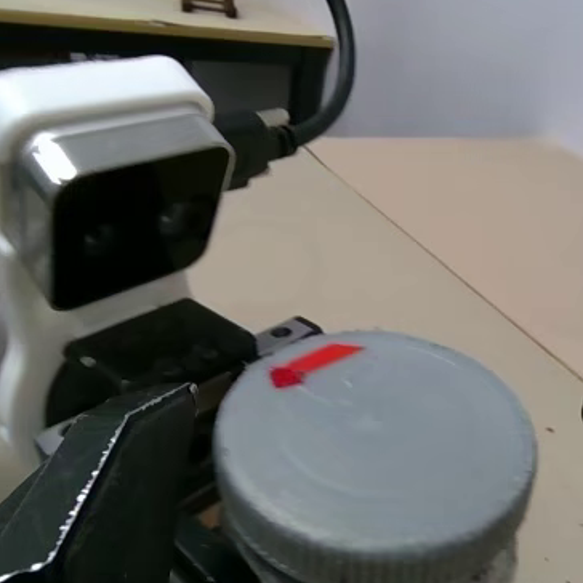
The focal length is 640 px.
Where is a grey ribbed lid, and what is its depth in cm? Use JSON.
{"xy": [375, 447], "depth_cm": 9.5}
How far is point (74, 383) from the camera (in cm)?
15.4
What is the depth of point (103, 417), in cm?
7.8
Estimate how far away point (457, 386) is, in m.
0.107
